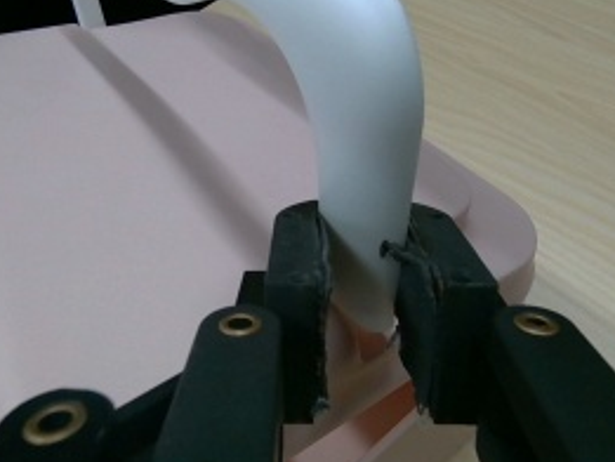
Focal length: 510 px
As far as I can tell, the lid seen at (100, 192) is 5.9 in from the camera.
Weighing pixel (227, 253) against the handle seen at (335, 60) for camera distance, the nearer is the handle seen at (335, 60).
Relative to the camera, pixel (118, 173) sits at a depth of 6.3 in.
The camera depth at pixel (121, 246) is 5.0 in.
Relative to the camera, pixel (201, 69) sits at a depth of 7.7 in.
Pixel (465, 60) is at a depth of 16.7 in.
In the comparison between pixel (83, 149) and pixel (378, 17), the closer to the camera is pixel (378, 17).
